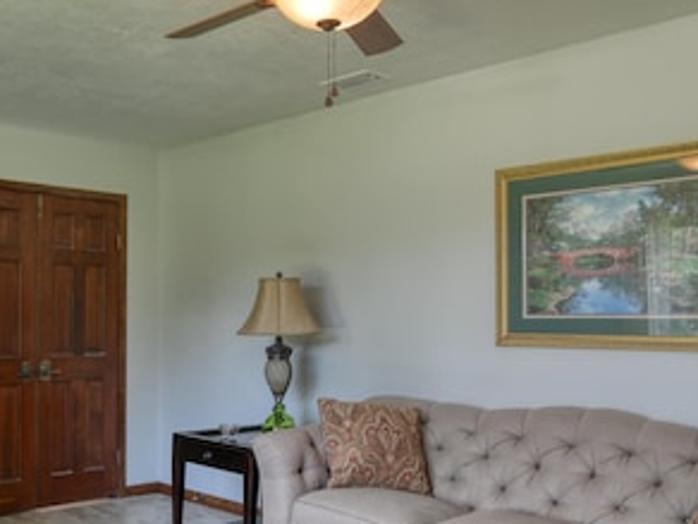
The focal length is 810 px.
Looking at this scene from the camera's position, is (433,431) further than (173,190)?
No

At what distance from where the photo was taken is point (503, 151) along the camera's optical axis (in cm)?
414

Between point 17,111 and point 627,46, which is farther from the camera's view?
point 17,111

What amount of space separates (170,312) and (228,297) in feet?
2.07

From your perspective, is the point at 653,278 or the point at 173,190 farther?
the point at 173,190

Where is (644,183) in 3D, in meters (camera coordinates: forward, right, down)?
(3.71, 1.20, -0.32)

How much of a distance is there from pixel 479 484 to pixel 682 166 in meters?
1.54

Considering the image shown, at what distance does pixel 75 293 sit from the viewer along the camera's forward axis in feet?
17.4

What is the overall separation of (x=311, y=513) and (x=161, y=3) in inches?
84.5

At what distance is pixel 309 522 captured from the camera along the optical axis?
3.40m

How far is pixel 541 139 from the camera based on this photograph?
4.03 m

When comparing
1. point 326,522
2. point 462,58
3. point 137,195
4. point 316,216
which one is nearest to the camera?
point 326,522

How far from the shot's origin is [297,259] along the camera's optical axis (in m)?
4.96

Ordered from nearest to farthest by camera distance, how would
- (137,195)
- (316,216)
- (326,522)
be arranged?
(326,522) → (316,216) → (137,195)

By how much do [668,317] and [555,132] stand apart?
3.18 ft

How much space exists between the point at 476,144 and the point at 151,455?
10.5 feet

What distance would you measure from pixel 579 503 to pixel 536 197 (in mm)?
1418

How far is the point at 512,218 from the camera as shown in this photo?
4073 mm

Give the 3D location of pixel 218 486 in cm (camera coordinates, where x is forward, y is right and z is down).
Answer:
(525, -87, 149)

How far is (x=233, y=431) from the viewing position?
442 cm

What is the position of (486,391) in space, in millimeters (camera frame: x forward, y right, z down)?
(4107, 647, 637)

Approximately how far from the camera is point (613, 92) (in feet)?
12.6

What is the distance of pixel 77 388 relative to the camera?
5288mm
